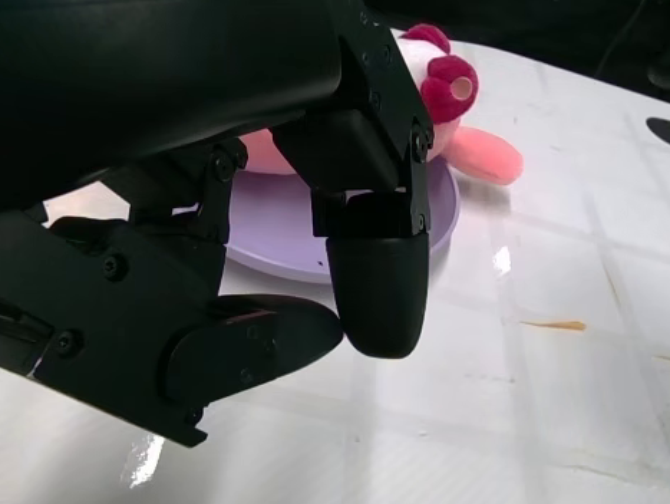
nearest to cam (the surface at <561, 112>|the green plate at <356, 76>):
Not in frame
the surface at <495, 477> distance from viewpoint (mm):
259
